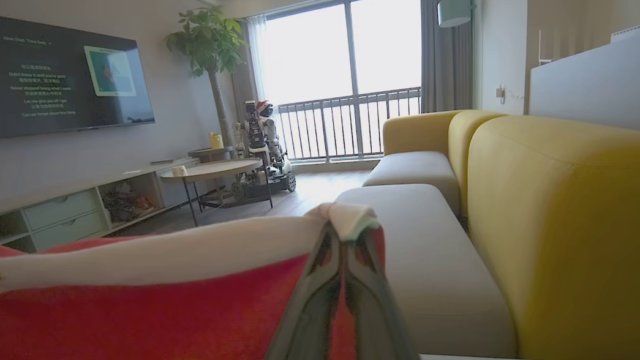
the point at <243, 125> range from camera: 2.76 m.
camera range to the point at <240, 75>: 3.80 m.
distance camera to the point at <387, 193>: 1.39 m.
